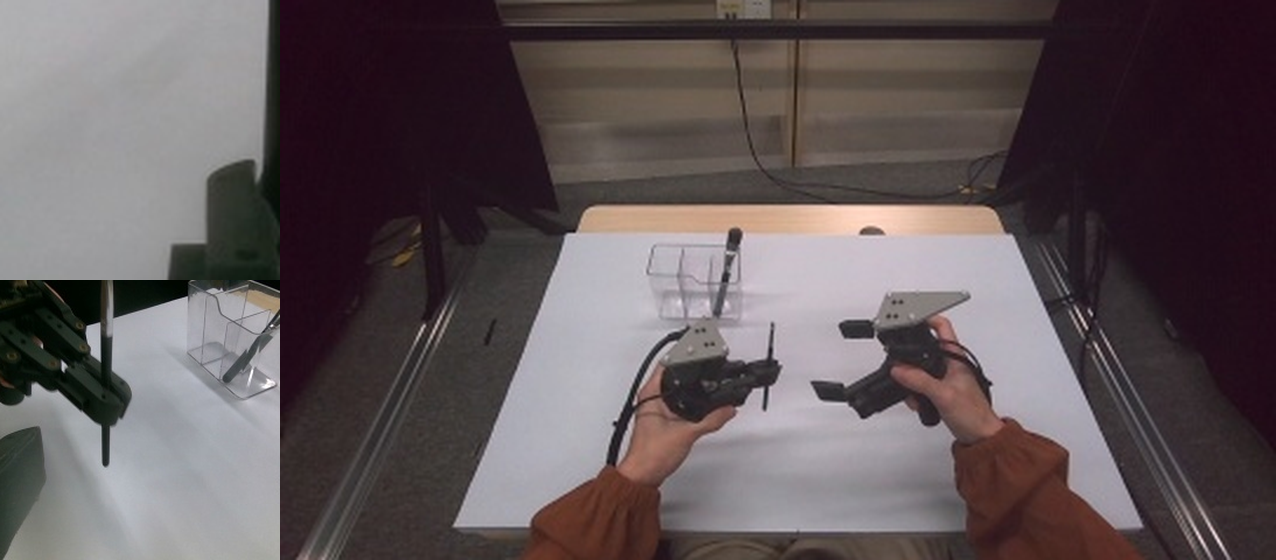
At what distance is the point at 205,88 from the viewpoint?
12.94 inches

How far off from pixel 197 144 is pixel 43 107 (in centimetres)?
7.8

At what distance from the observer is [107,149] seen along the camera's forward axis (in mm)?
286

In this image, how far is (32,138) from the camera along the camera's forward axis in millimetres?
290

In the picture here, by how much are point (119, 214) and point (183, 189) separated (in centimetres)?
3.2

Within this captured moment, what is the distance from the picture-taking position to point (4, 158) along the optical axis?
0.279 m

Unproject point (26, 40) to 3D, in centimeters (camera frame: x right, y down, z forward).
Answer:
(-6.2, -5.5, 35.6)

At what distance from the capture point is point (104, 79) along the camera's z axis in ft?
1.084

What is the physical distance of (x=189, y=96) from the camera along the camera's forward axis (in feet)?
1.057

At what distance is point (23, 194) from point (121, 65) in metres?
0.109

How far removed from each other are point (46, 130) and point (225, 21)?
151 millimetres

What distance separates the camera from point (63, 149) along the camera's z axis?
0.285m

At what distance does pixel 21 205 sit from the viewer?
0.839 ft

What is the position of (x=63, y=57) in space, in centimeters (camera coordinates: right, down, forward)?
(-4.1, -4.5, 34.4)

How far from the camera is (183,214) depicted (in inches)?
10.06

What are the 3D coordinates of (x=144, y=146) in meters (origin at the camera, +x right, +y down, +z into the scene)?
(0.003, 0.004, 0.288)
